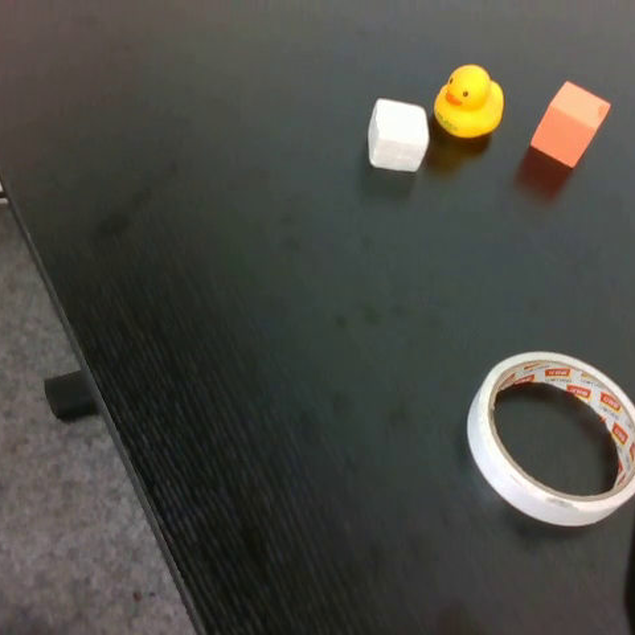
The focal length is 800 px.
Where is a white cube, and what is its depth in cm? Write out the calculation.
Location: (398, 132)
Edges: (391, 169), (404, 103)
Size in pixels = sqrt((404 - 391)**2 + (169 - 103)**2) = 67 px
Actual size ~ 4.0 cm
Distance = focal length * actual size / size in pixels = 800 * 4.0 / 67 = 47.8 cm
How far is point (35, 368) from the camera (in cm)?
121.1
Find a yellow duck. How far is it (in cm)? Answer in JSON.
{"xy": [467, 101], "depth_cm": 50.1}
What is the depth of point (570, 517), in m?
0.369
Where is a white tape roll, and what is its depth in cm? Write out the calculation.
Location: (557, 438)
Edges: (490, 372), (622, 503)
Size in pixels = sqrt((622 - 490)**2 + (503 - 372)**2) = 186 px
Actual size ~ 8.6 cm
Distance = focal length * actual size / size in pixels = 800 * 8.6 / 186 = 37.0 cm
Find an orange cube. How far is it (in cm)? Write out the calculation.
Location: (570, 122)
Edges: (545, 111), (592, 137)
Size in pixels = sqrt((592 - 545)**2 + (137 - 111)**2) = 54 px
Actual size ~ 3.4 cm
Distance = focal length * actual size / size in pixels = 800 * 3.4 / 54 = 50.4 cm
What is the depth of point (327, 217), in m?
0.456
